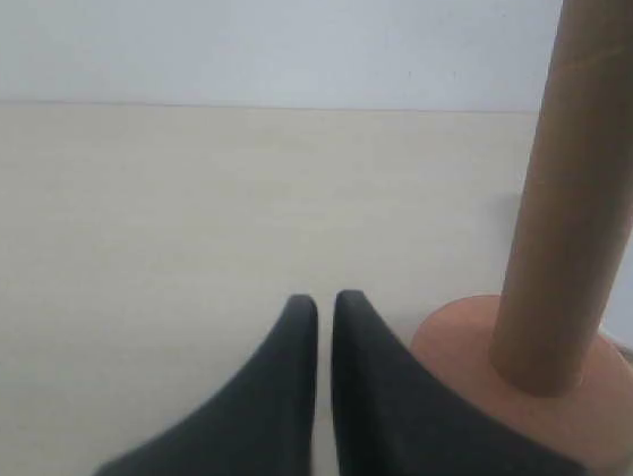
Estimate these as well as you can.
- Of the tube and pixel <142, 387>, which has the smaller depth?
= tube
